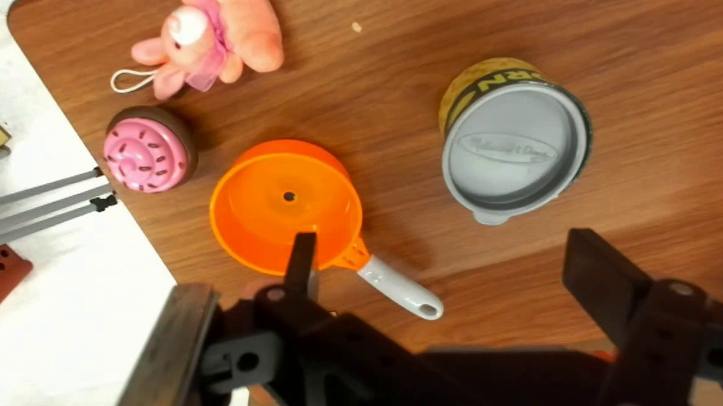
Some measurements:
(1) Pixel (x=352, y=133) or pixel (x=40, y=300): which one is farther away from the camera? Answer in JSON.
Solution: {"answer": "pixel (x=40, y=300)"}
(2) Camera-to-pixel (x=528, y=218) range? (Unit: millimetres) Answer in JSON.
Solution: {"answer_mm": 292}
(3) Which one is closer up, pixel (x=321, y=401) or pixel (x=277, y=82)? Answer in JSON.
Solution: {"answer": "pixel (x=321, y=401)"}
